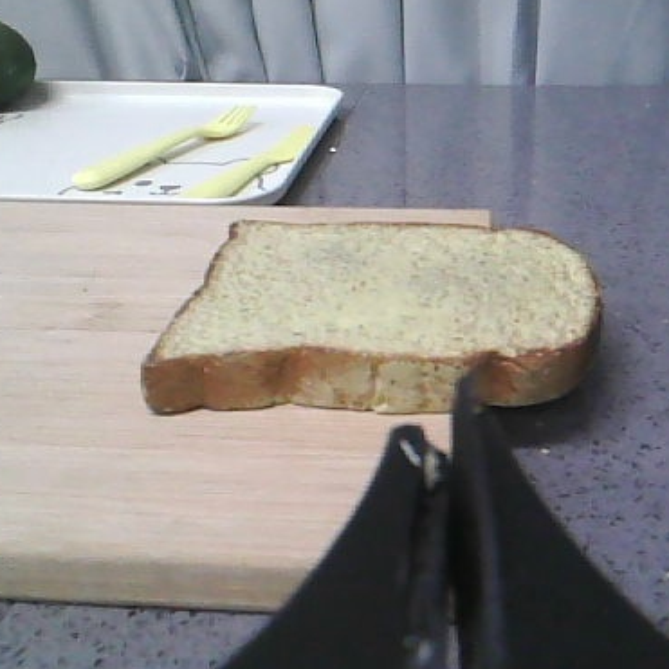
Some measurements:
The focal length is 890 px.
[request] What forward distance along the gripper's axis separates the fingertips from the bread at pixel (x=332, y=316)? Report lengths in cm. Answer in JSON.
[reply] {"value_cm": 16.7}
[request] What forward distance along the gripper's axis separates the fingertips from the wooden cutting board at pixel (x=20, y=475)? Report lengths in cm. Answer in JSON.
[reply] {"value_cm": 10.8}
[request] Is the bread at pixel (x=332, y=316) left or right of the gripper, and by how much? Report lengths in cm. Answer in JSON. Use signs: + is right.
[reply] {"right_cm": -3.6}
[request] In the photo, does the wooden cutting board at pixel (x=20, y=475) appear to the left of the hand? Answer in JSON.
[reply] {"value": true}
